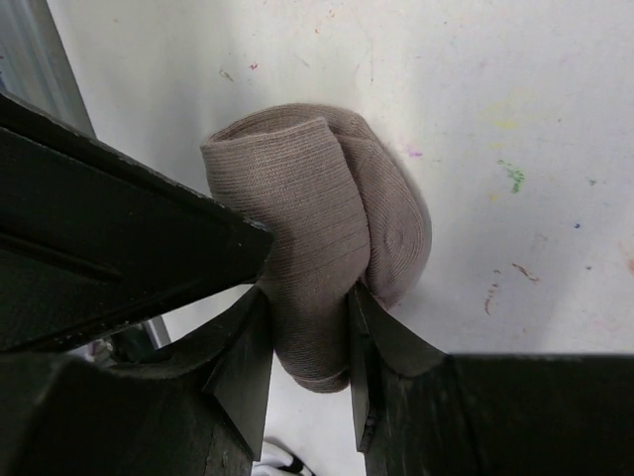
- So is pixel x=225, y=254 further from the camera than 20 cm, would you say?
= No.
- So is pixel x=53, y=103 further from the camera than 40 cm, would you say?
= No.
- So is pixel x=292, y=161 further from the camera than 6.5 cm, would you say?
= Yes.
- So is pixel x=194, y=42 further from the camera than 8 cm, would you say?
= Yes.
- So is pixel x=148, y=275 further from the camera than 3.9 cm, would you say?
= Yes.
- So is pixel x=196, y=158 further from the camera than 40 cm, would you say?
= No.
